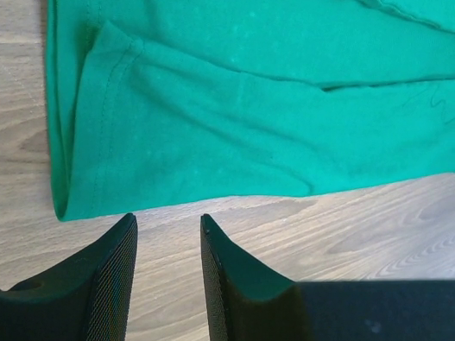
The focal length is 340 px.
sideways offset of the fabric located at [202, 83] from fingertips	Right: 2 centimetres
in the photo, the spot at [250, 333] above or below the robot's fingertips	Below
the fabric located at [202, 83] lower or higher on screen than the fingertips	Higher
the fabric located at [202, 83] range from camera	19 centimetres
